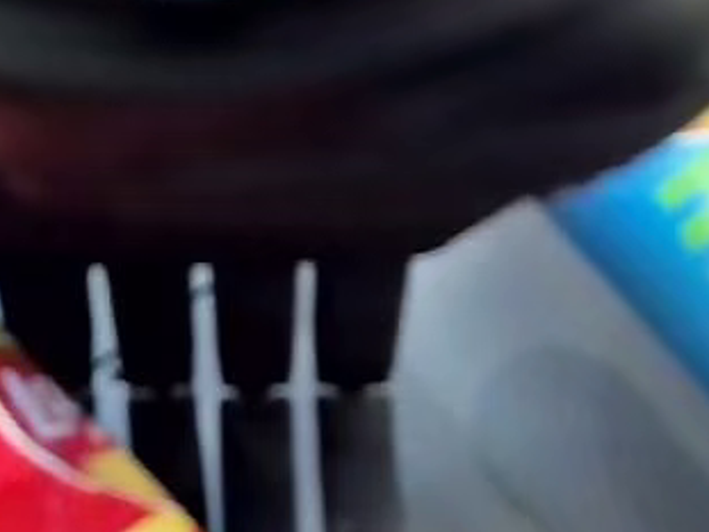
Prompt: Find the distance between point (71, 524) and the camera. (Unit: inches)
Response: 3.2

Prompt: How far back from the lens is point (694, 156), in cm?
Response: 16.3

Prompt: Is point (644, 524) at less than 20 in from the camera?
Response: yes

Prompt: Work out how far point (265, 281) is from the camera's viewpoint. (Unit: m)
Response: 0.104

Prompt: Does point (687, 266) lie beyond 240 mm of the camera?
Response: no

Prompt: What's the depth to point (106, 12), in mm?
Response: 47

